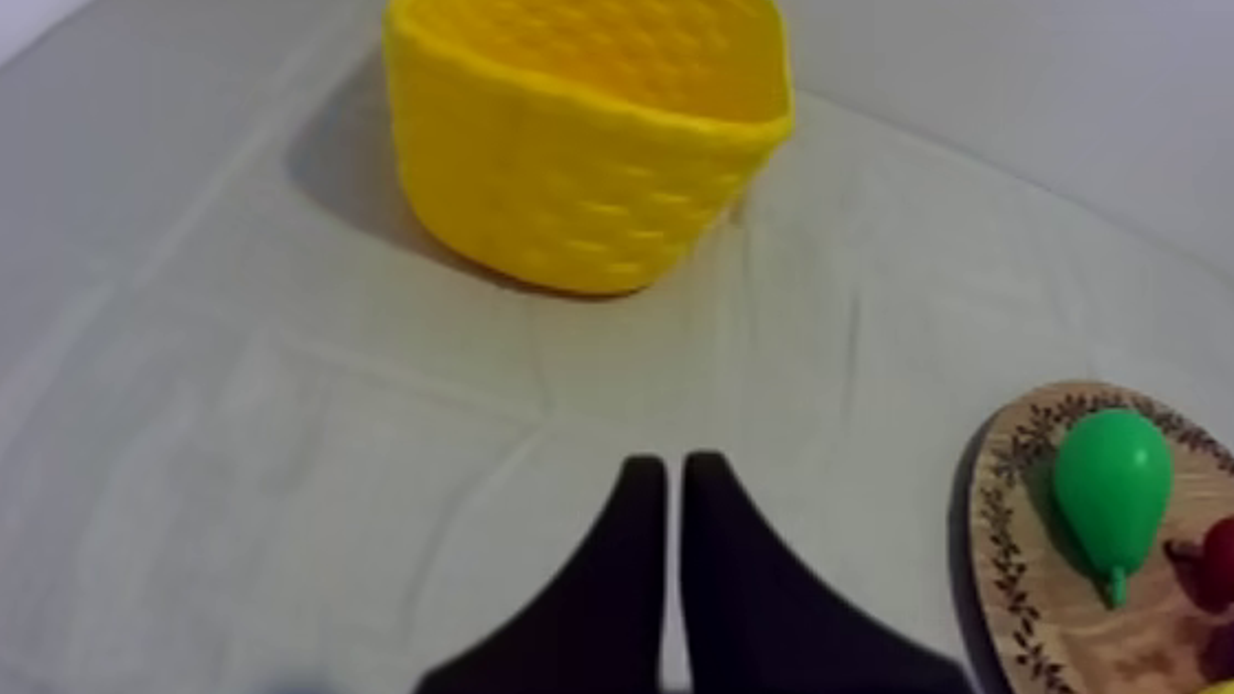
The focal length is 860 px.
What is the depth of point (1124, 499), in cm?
37.5
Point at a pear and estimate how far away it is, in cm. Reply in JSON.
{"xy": [1113, 490], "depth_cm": 37.8}
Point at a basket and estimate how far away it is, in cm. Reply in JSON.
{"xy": [582, 109], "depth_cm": 33.7}
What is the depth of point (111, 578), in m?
0.252
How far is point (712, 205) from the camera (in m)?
0.398
